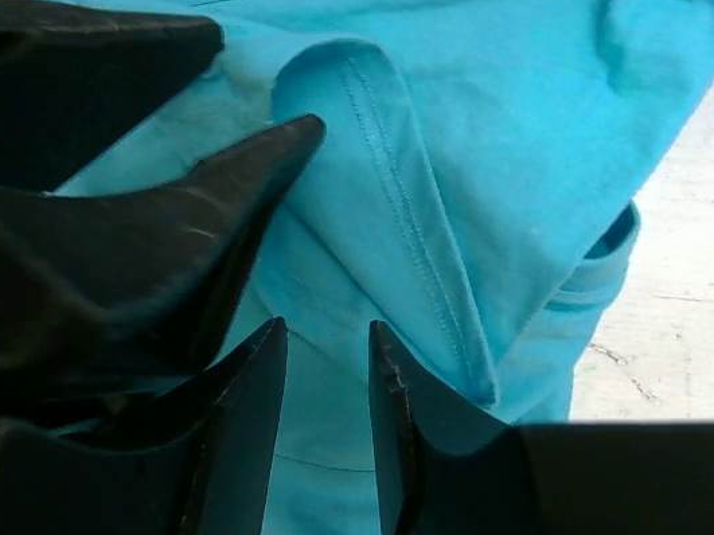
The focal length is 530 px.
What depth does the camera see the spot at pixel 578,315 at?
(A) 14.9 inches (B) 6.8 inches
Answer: (B)
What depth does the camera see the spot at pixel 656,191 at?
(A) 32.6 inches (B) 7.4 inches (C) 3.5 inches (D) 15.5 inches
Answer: (B)
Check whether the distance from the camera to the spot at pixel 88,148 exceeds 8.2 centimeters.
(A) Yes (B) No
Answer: (A)
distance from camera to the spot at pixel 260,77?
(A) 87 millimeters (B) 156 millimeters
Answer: (B)
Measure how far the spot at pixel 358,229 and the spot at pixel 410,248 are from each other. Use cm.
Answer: 1.9 centimeters
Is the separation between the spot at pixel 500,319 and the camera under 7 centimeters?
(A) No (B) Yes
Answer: (A)
